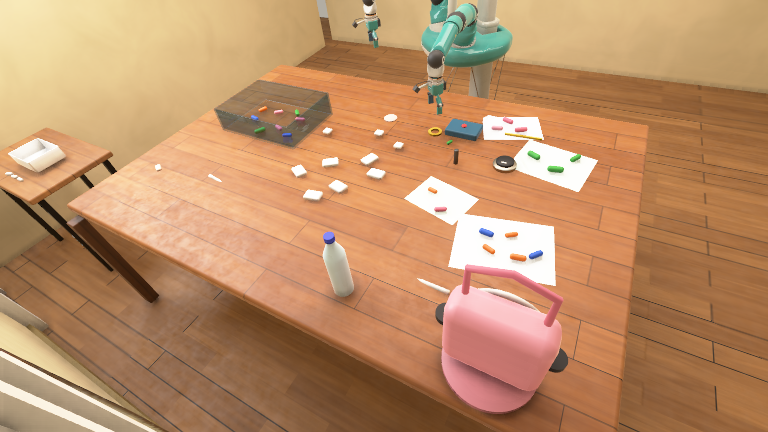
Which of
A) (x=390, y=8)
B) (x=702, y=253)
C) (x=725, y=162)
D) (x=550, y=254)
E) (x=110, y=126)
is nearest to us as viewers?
(x=550, y=254)

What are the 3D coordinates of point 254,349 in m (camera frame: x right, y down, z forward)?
(-0.656, 0.676, 1.858)

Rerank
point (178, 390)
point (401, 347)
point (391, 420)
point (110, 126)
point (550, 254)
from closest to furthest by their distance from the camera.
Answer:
point (401, 347) → point (550, 254) → point (391, 420) → point (178, 390) → point (110, 126)

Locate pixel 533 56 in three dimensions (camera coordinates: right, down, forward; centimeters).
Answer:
(151.1, -161.2, 370.7)

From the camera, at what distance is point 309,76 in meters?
2.395

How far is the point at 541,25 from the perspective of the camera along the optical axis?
3490 mm

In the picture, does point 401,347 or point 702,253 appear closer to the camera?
point 401,347

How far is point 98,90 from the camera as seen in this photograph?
2.605 m

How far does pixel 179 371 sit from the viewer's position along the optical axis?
1.812 m

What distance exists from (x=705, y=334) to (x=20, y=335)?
3.036 m

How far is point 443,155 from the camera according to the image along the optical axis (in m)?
1.685

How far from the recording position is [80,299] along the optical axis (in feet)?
7.133

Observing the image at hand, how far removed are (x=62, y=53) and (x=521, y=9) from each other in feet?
12.061

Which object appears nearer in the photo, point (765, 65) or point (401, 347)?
point (401, 347)

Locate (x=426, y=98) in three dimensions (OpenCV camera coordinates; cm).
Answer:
(23.9, -66.1, 206.2)

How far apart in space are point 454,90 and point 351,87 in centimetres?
162.0

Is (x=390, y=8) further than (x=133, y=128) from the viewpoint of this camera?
Yes

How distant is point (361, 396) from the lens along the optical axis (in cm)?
165.5

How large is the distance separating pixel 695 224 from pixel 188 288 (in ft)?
9.883

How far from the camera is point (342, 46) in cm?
454.5

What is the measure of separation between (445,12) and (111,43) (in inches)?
91.66

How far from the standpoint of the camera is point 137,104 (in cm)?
286.0

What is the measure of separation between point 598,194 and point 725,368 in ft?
3.326
